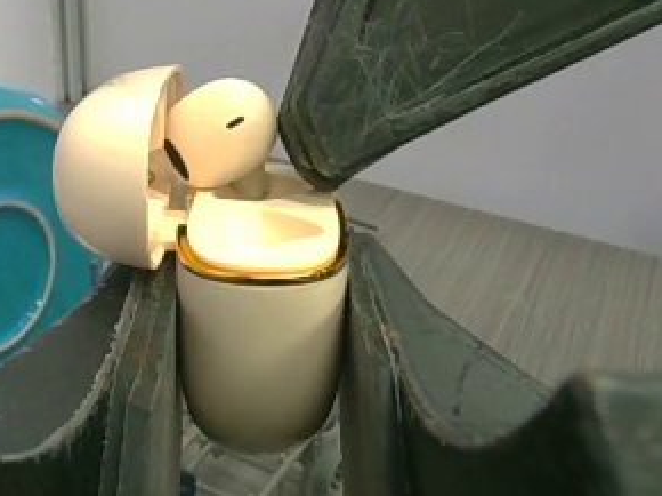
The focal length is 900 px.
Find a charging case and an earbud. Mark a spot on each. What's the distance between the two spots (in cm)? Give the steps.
Charging case: at (259, 261), depth ≈ 10.6 cm
Earbud: at (222, 124), depth ≈ 12.9 cm
Offset across the image ≈ 1.8 cm
Depth offset = 12.9 - 10.6 = 2.3 cm
Straight-line distance = √(offset across the image² + depth offset²) = √(1.8² + 2.3²) = 2.9 cm
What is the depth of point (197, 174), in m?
0.126
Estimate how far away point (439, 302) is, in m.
0.688
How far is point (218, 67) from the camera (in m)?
0.963
